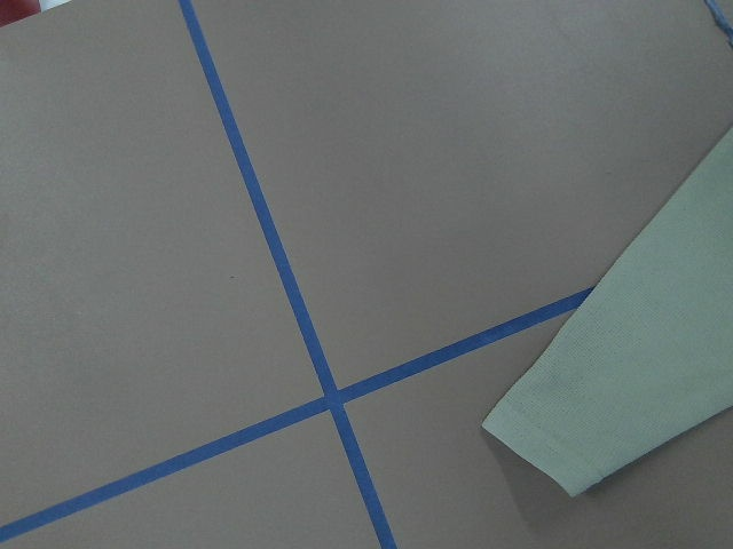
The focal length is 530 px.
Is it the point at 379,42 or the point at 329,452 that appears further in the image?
the point at 379,42

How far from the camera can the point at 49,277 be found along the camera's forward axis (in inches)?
15.93

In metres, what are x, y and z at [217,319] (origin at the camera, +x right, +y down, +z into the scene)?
(-0.111, 0.031, 0.393)

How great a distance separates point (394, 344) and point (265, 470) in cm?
12.6

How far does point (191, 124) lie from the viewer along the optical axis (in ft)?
1.399

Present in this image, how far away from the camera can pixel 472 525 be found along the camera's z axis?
360mm

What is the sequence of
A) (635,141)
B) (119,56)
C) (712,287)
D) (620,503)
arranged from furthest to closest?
1. (119,56)
2. (635,141)
3. (712,287)
4. (620,503)

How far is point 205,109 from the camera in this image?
1.406 ft

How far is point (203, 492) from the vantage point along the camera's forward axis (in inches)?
14.55

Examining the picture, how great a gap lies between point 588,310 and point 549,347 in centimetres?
4.0

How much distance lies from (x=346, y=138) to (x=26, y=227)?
258 mm

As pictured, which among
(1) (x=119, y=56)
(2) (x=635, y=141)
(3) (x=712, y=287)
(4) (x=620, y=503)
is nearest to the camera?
(4) (x=620, y=503)

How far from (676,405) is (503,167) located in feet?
0.686

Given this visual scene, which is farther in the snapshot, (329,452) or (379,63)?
(379,63)

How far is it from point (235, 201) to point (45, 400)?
200 millimetres

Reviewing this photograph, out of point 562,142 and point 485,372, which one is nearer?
point 485,372

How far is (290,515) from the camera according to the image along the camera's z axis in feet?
1.197

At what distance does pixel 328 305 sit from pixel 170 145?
0.597 feet

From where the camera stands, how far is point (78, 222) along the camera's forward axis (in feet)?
1.355

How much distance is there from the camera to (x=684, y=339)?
1.238 feet

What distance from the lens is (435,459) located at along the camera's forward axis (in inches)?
14.53

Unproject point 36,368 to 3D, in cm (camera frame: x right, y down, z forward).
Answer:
(-24.3, 6.7, 39.1)

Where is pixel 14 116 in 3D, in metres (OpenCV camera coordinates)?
(-0.289, -0.133, 0.434)
